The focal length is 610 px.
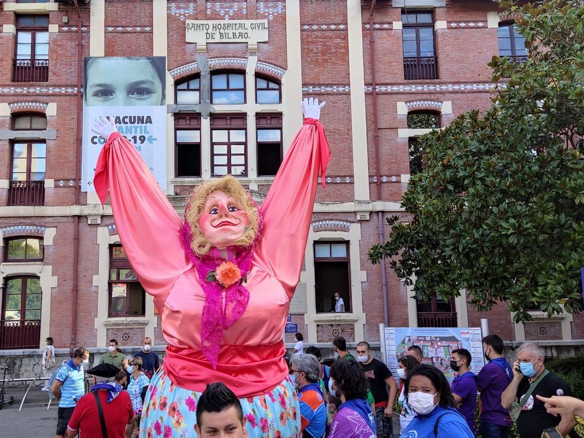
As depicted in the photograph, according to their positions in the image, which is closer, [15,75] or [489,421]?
[489,421]

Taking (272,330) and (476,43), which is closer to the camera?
(272,330)

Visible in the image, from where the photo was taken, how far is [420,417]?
387 centimetres

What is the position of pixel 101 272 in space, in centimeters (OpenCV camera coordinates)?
(-530, 150, 1682)

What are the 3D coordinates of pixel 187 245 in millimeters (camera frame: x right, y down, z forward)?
(-748, 190, 4346)

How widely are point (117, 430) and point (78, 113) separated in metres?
13.2

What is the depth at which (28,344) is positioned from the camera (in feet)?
53.9

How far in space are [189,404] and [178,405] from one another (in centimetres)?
8

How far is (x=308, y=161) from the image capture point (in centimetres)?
474

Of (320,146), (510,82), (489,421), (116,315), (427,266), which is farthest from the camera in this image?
(116,315)

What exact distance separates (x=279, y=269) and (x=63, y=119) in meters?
14.9

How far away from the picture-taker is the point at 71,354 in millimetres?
15267

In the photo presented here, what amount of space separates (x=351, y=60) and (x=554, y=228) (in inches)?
417

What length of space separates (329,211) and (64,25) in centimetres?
958

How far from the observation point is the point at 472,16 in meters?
18.6

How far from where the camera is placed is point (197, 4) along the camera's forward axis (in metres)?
18.2

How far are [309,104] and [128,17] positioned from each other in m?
14.7

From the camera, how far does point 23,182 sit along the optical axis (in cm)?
1721

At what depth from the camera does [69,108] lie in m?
17.5

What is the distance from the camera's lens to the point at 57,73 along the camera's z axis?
1763cm

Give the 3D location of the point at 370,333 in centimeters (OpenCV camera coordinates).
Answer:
(216, 315, 1707)

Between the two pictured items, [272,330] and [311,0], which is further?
[311,0]

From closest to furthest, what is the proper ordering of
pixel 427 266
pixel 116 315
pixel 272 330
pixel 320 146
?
pixel 272 330 < pixel 320 146 < pixel 427 266 < pixel 116 315
